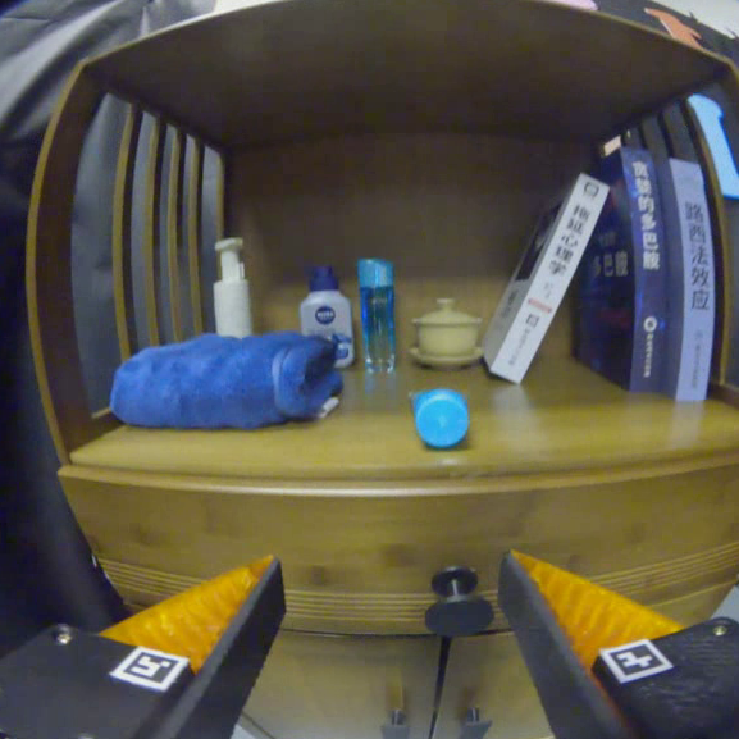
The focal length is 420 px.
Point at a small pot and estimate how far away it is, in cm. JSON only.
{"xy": [451, 329], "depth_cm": 42.9}
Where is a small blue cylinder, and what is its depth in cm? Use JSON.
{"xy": [439, 404], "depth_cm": 23.7}
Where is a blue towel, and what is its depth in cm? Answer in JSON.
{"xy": [217, 381], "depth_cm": 27.6}
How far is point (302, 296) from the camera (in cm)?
54.0
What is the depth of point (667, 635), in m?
0.069
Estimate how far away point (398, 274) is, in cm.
52.6
